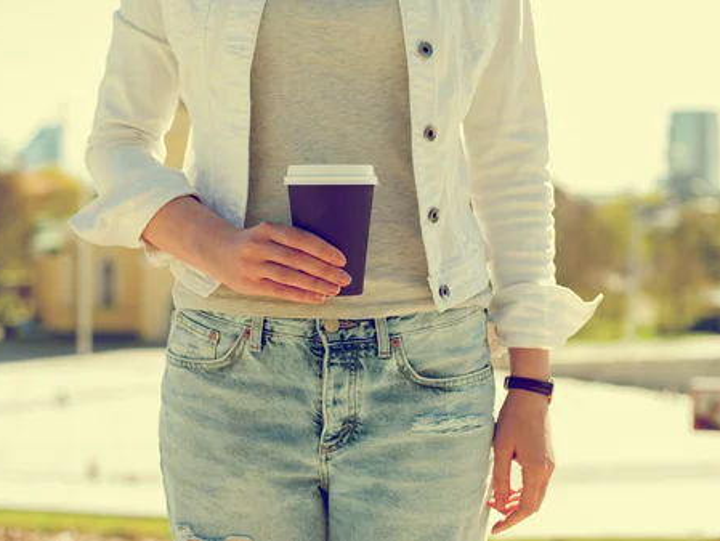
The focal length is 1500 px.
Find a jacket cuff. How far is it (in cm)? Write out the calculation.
Pixel: (129, 211)
Endpoints: (79, 235), (186, 182)
Apparent span = √((186 − 79)² + (235 − 182)²) = 119 px
Real span ≈ 12.6 cm
Distance = focal length × real span ÷ apparent span = 1500 × 12.6 ÷ 119 = 158.8 cm
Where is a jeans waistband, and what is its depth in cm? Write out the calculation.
Pixel: (339, 326)
Endpoints: (182, 310), (483, 317)
Apparent span = √((483 − 182)² + (317 − 310)²) = 301 px
Real span ≈ 31.0 cm
Distance = focal length × real span ÷ apparent span = 1500 × 31.0 ÷ 301 = 154.5 cm
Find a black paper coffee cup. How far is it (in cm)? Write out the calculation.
Pixel: (335, 211)
Endpoints: (316, 166), (363, 291)
Apparent span = √((363 − 316)² + (291 − 166)²) = 134 px
Real span ≈ 12.9 cm
Distance = focal length × real span ÷ apparent span = 1500 × 12.9 ÷ 134 = 144.4 cm
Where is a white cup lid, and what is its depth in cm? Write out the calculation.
Pixel: (329, 175)
Endpoints: (284, 178), (376, 175)
Apparent span = √((376 − 284)² + (178 − 175)²) = 92 px
Real span ≈ 8.8 cm
Distance = focal length × real span ÷ apparent span = 1500 × 8.8 ÷ 92 = 143.5 cm
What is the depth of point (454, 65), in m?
1.65
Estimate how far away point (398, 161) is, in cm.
160.0
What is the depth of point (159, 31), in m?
1.64
